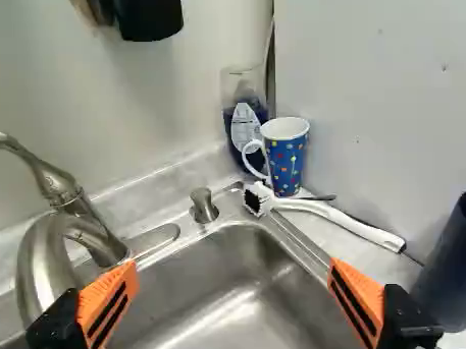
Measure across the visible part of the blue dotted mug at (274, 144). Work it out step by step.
Real span ≈ 12.4 cm
Opposite edges: (269, 181), (279, 117)
Span in pixels = √((279 - 269)² + (181 - 117)²) = 65 px
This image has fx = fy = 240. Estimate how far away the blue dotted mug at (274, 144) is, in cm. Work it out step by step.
Depth = focal length × real span / span in pixels = 240 × 12.4 / 65 = 45.8 cm
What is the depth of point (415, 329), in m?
0.107
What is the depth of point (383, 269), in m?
0.371
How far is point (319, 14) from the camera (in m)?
0.340
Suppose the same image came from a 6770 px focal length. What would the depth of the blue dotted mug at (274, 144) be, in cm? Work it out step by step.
Depth = focal length × real span / span in pixels = 6770 × 12.4 / 65 = 1291.5 cm
